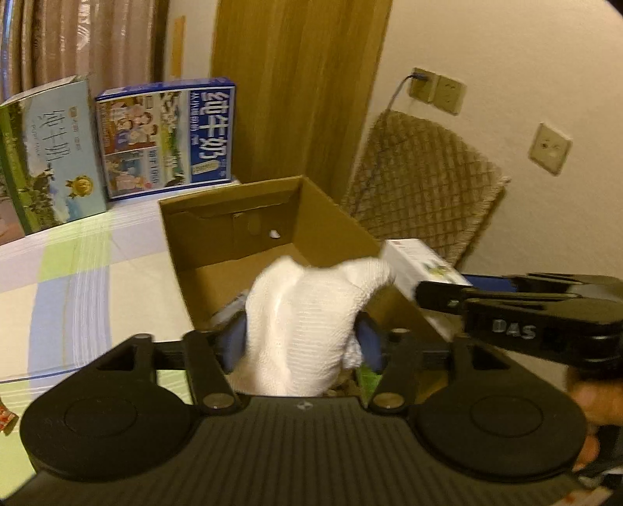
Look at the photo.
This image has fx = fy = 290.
Q1. Depth of the spot at pixel column 483, row 111 from the viewer?
1: 305 millimeters
2: 171 millimeters
3: 972 millimeters
4: 544 millimeters
A1. 4

Q2. distance from camera to the spot at pixel column 293, row 184?
1: 146 millimeters
2: 417 millimeters
3: 704 millimeters
4: 246 millimeters
A2. 2

Q3. If you measured from the camera, would the spot at pixel column 90, row 224 or the spot at pixel column 463, row 266 be closer?
1: the spot at pixel column 90, row 224
2: the spot at pixel column 463, row 266
A3. 1

Q4. For the log: distance between the spot at pixel column 463, row 266 and the spot at pixel column 90, row 224?
1: 475 millimeters
2: 892 millimeters
3: 253 millimeters
A4. 2

